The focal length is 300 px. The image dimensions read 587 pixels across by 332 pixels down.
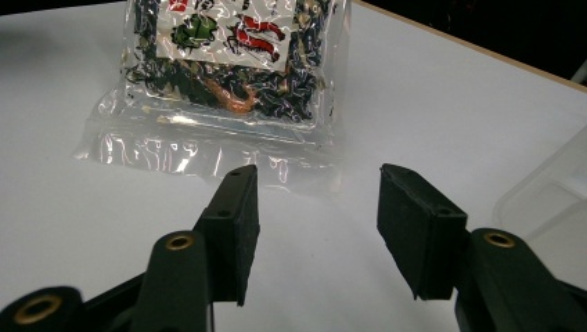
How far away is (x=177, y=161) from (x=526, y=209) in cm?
24.3

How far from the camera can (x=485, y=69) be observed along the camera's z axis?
0.355 metres

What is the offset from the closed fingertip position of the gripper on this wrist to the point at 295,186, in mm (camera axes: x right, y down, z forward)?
(-7, 7, 95)

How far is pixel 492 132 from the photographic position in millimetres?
267

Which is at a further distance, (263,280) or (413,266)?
(263,280)

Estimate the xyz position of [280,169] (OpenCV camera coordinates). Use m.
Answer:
(-0.009, 0.003, 0.218)

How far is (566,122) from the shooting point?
28.5cm

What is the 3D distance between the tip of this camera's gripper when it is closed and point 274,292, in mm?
74

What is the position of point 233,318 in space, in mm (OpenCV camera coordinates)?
(-29, 74, 144)

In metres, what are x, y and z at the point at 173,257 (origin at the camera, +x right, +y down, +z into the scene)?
(-0.025, 0.019, 0.063)

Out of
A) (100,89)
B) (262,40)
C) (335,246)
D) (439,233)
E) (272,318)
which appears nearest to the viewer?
(439,233)

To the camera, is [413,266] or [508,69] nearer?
[413,266]

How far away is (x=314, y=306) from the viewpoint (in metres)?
0.150

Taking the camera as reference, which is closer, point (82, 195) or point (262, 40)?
point (82, 195)

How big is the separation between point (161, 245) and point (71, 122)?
0.764 ft

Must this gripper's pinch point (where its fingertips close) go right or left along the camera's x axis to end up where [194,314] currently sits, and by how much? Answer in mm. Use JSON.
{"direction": "left", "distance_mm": 25}

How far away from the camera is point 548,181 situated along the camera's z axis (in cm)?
22.3

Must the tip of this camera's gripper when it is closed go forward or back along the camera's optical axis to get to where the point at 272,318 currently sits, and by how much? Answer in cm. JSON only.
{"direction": "forward", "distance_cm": 3.2}

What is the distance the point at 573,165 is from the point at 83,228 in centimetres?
35.2

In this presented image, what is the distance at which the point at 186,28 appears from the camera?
23.1cm

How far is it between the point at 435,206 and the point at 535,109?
31.2cm

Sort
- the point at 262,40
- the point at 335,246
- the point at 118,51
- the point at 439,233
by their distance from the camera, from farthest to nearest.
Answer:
the point at 118,51, the point at 262,40, the point at 335,246, the point at 439,233

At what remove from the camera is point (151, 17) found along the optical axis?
0.752 feet

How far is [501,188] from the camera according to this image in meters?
0.217

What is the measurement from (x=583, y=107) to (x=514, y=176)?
166mm

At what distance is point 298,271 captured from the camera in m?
0.163

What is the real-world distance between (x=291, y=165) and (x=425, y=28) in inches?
14.65
